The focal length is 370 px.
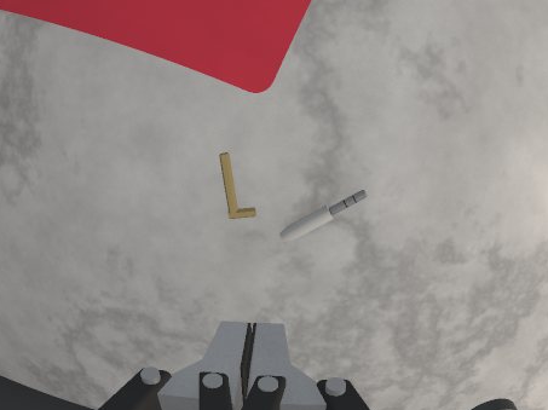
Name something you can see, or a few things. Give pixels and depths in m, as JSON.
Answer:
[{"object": "hex key", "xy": [231, 192], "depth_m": 0.269}, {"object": "plug", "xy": [318, 218], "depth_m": 0.266}]

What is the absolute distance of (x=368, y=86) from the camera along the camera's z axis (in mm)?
243

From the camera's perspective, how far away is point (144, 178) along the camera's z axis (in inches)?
10.86

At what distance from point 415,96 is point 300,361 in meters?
0.254

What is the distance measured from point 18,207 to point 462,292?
42.1cm

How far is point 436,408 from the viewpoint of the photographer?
34.4cm

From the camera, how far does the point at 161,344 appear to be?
0.331 meters

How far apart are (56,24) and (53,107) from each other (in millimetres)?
69

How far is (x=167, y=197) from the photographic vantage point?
0.918 feet

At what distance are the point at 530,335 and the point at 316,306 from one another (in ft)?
0.796

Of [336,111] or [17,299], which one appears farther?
[17,299]

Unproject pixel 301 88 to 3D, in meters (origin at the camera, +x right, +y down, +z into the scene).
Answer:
(0.019, -0.081, 0.247)

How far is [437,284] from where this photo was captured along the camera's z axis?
0.955ft

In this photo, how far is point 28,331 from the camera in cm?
34.5

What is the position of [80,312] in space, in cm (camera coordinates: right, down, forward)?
(-19.8, 10.7, 32.6)

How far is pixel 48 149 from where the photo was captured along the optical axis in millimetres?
272

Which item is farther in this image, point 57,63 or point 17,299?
point 17,299
